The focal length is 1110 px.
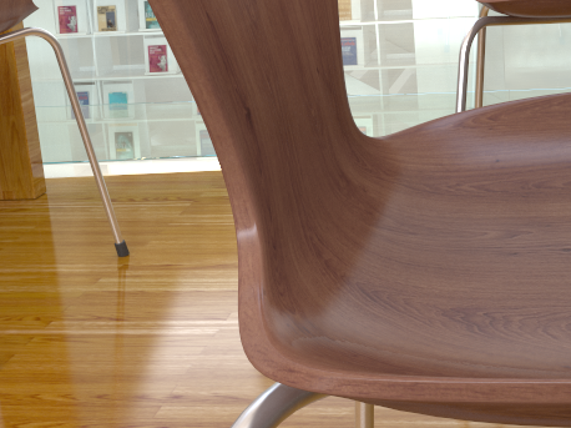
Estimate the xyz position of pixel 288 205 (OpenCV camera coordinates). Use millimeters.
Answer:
(1, -4, 436)

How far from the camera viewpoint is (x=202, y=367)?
51.4 inches

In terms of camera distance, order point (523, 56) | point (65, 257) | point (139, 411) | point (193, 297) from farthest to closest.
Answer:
point (523, 56)
point (65, 257)
point (193, 297)
point (139, 411)

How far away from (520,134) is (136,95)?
62.7 inches

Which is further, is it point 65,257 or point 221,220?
point 221,220

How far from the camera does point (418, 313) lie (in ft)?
1.39

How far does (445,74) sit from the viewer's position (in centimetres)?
204

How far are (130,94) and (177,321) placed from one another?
2.63 feet

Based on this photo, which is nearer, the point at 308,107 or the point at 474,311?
the point at 474,311

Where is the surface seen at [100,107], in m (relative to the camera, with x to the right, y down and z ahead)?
(-0.35, -0.21, 2.17)

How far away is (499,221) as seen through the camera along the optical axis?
0.53 m

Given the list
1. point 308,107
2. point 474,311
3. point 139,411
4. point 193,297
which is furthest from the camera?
point 193,297

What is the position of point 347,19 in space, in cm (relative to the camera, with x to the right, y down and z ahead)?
(11, -36, 204)

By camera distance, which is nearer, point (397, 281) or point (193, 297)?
point (397, 281)

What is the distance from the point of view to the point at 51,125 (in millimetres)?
2193

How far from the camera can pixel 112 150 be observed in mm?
2188

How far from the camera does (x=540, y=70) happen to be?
200cm

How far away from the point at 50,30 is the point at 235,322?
940 millimetres

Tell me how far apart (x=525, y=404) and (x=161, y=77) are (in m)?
1.89

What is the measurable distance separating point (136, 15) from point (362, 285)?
1733mm

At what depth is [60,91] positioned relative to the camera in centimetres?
217

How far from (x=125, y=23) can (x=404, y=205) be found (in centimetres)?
165

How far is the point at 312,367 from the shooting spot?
329 millimetres
